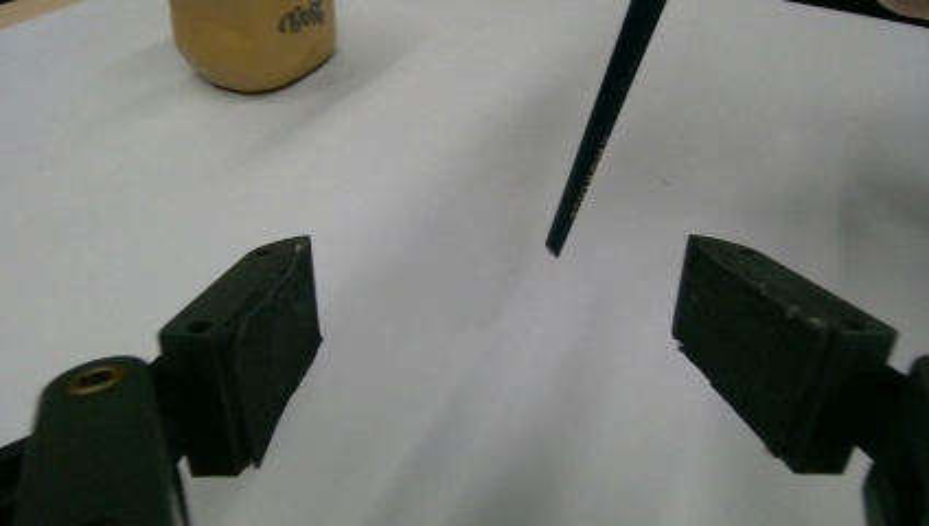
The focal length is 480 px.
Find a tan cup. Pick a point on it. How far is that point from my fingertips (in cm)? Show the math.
Where the fingertips would meet: at (507, 271), depth ≈ 11.2 cm
Tan cup: at (253, 42), depth ≈ 22.8 cm
Ahead = object depth − fingertip depth = 22.8 − 11.2 = 11.6 cm
Right of the fingertips ≈ -11.2 cm
Down from the fingertips ≈ -10.9 cm
Total distance = √(ahead² + right² + down²) = √(11.6² + (-11.2)² + (-10.9)²) = 19.5 cm
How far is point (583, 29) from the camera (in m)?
0.324
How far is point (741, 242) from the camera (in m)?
0.197
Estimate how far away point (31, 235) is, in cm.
17.9
